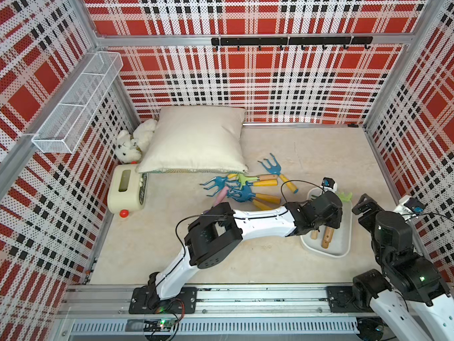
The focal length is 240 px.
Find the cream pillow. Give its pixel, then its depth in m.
(196, 139), 1.020 m
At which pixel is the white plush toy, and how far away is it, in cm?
(129, 145), 105.3 cm
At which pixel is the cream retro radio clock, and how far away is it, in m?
(127, 188), 0.899 m
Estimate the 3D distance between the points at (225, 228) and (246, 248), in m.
0.361
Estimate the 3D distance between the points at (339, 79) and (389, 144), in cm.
37.6
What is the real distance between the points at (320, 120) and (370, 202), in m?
0.700
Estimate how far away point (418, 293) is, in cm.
47.2
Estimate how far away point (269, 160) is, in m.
1.103
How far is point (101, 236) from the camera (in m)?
0.931
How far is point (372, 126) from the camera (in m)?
1.243
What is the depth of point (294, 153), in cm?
113.0
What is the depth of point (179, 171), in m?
0.967
